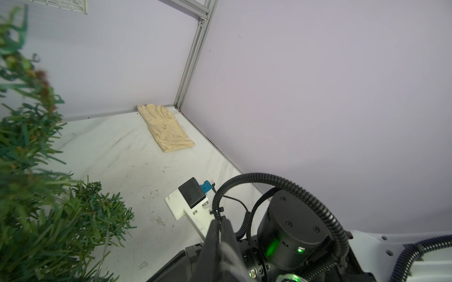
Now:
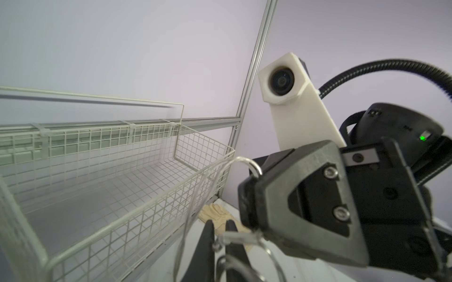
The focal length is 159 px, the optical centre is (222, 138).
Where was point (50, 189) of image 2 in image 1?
out of view
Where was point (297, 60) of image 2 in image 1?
moved
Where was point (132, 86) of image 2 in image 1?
out of view
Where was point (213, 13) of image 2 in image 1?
out of view
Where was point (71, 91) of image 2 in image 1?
out of view
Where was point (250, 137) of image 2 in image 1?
[217, 41]
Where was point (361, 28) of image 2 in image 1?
out of view
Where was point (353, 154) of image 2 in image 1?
moved
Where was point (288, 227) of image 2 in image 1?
moved
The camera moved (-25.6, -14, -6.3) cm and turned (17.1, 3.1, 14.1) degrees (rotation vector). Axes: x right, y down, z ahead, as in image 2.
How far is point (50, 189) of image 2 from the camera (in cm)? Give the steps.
Match in image 1: out of view, so can't triangulate
Estimated depth ≈ 22.1 cm
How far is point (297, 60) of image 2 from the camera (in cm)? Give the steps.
Match in image 1: it moved, so can't triangulate
Estimated depth ≈ 12.5 cm
